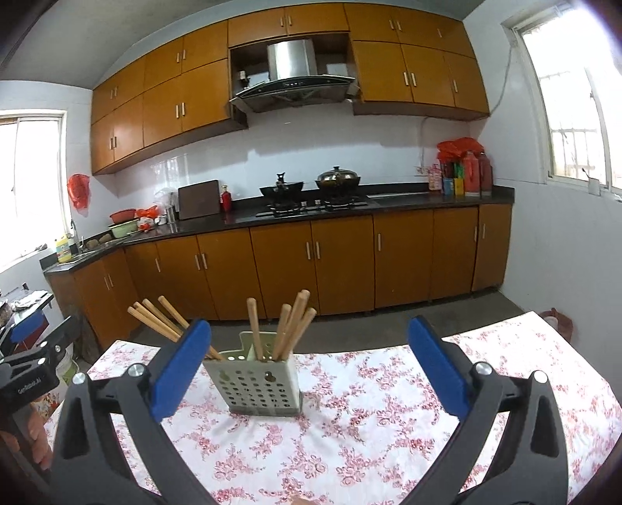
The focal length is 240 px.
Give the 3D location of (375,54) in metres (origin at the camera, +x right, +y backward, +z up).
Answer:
(0.461, -1.202, 1.407)

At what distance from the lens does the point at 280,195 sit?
1538 mm

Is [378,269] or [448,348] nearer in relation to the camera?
[448,348]

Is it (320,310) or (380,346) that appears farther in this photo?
(320,310)

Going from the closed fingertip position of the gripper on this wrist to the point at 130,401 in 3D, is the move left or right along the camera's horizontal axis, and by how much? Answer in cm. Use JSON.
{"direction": "left", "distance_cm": 5.7}

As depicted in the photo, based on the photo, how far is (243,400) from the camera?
0.32 m

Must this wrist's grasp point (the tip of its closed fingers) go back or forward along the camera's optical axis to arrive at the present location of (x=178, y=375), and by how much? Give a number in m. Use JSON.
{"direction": "back", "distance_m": 0.055}

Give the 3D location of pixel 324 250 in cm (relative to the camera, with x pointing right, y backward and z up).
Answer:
(8.9, -145.2, 1.7)

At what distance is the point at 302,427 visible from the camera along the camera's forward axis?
302 mm

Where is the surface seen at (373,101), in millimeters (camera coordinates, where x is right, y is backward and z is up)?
(431, -1339, 1029)

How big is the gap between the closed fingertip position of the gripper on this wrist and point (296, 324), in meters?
0.10

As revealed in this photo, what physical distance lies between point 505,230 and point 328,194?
139.0 centimetres

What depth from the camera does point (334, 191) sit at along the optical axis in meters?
1.57

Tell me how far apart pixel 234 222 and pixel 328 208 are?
1.957ft

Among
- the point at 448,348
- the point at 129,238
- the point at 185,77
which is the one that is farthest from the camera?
the point at 129,238

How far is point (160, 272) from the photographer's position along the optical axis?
1.53 metres

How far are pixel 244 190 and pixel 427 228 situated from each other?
4.705ft

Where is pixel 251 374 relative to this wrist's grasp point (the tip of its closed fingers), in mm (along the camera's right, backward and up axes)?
(-81, -161, -128)

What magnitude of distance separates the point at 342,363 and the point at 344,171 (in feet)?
4.36

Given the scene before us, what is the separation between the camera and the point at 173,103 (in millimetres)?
1326

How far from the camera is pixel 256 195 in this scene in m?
1.91

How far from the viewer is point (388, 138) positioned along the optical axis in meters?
1.72

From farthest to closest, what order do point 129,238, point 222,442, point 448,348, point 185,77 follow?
point 129,238 > point 185,77 > point 222,442 > point 448,348

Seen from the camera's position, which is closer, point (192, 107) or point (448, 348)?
point (448, 348)

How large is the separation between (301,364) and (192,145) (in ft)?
6.78

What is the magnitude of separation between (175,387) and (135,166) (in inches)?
104.16

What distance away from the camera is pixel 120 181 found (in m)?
1.88
